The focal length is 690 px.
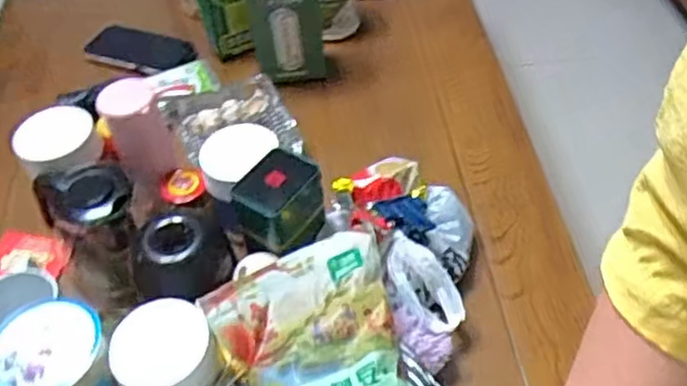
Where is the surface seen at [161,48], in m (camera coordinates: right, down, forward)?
(-0.292, -0.234, 1.124)

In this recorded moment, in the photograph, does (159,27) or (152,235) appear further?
(159,27)

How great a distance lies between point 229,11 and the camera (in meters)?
1.038

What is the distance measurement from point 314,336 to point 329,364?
0.105 ft

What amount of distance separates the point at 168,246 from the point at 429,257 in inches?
10.57

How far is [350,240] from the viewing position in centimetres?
68.6

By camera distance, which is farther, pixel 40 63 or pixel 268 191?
pixel 40 63

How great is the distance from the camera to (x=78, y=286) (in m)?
0.814

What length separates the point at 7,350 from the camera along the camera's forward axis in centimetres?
60.9

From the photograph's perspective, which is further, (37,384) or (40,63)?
(40,63)

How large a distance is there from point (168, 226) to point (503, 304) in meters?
0.375

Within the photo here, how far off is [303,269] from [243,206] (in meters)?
0.091

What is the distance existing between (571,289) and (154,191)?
1.624 ft

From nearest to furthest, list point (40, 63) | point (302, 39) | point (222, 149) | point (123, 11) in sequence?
1. point (222, 149)
2. point (302, 39)
3. point (40, 63)
4. point (123, 11)

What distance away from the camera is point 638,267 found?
345 mm

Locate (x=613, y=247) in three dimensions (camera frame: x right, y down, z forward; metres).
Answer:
(0.147, 0.030, 0.363)

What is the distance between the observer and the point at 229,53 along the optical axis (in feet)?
3.558

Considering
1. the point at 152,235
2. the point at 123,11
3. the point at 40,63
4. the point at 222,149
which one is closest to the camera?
the point at 152,235

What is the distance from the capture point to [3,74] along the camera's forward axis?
106.7cm

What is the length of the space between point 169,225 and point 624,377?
0.486m

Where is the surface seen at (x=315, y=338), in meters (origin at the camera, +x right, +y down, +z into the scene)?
(-0.025, 0.133, 0.634)

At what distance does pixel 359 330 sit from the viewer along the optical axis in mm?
630

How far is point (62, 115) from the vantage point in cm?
83.6
